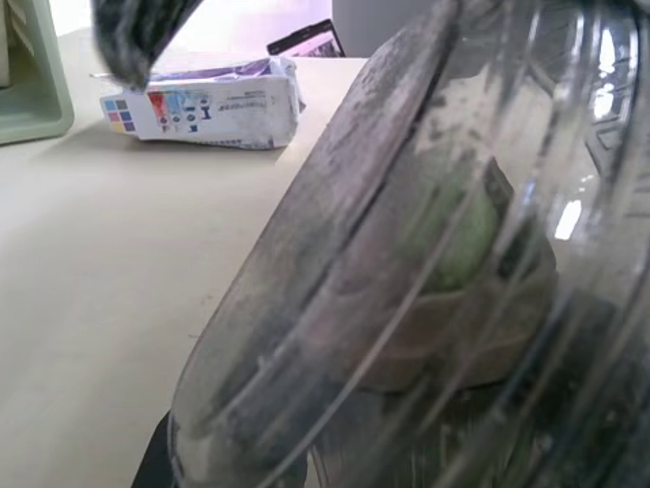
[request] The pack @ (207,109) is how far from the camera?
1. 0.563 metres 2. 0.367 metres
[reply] 2.
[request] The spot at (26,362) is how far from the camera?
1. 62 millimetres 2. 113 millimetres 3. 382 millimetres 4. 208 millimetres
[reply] 4.
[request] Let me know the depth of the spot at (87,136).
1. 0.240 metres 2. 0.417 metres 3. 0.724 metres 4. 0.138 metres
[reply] 2.
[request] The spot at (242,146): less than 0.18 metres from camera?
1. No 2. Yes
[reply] 1.
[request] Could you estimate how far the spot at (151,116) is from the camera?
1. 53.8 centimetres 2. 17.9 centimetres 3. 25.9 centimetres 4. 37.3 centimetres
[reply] 4.
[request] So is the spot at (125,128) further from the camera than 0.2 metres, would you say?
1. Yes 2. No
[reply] 1.
